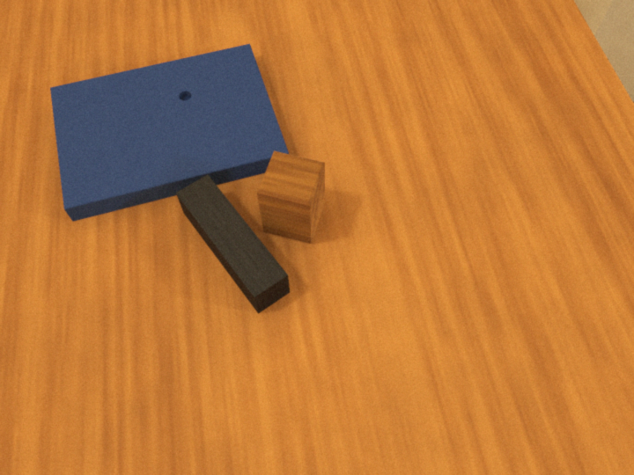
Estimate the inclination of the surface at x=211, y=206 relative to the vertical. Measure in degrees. 90
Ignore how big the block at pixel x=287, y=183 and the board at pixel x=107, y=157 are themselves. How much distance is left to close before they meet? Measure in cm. 1.8
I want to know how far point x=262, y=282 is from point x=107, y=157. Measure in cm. 13.5
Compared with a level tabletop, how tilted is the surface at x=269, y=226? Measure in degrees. 90
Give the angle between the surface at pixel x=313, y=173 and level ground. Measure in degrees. 1
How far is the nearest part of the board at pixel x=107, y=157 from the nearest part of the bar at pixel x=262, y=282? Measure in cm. 0.7
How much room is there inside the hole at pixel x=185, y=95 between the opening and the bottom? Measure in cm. 0.5
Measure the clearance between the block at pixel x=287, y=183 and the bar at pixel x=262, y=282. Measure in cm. 1.0
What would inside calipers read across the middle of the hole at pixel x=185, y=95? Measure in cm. 0.8
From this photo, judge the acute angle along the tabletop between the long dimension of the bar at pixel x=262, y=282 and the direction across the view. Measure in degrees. 53
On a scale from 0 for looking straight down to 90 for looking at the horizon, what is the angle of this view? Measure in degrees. 29
